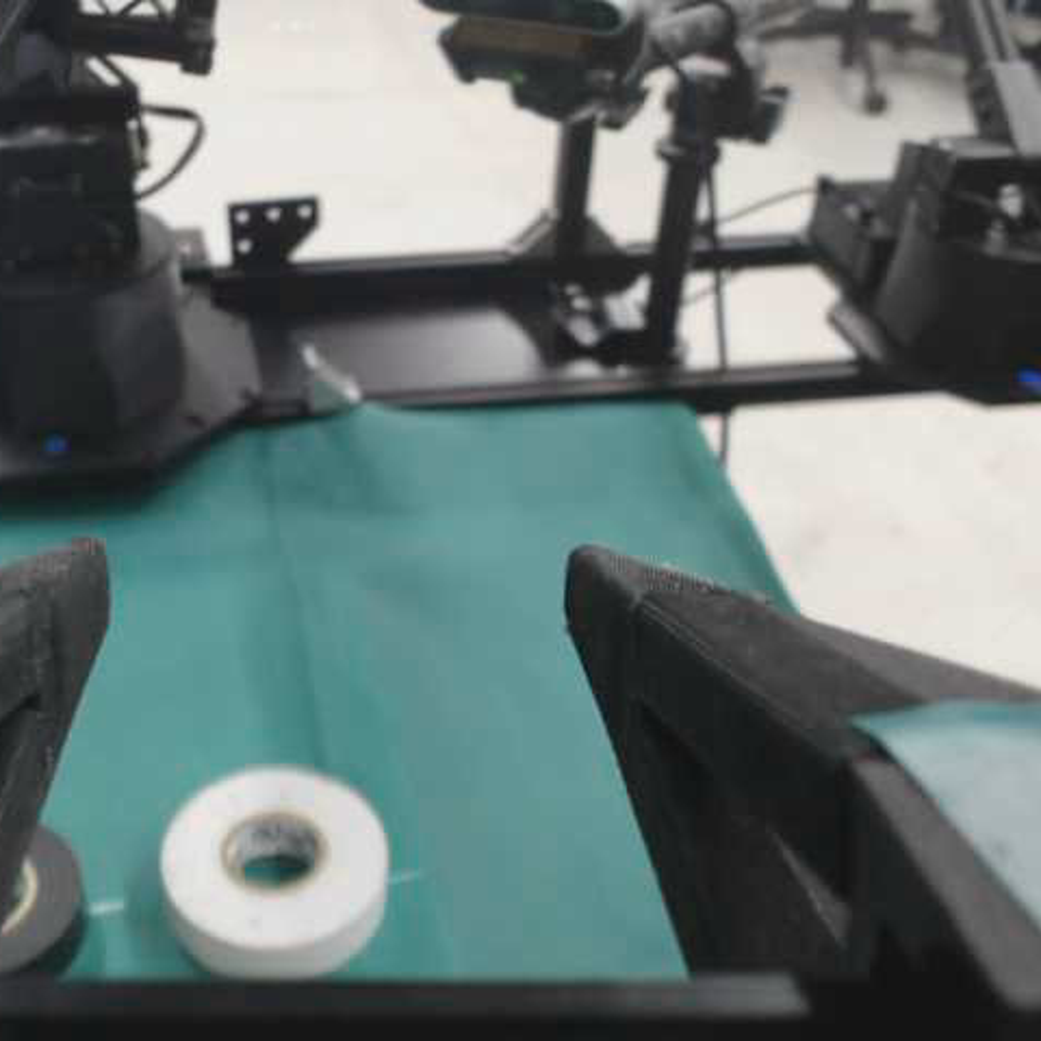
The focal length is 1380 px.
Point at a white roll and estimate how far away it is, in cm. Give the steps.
Position in the image: (246, 927)
Opposite edges: (161, 874), (387, 874)
Size in the image = 387 − 161 = 226 px
Real size ≈ 7.6 cm
Depth = focal length × real size / size in the image = 1380 × 7.6 / 226 = 46.4 cm
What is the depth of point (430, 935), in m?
0.47
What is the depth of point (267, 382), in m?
0.78
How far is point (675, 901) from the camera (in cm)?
13.3
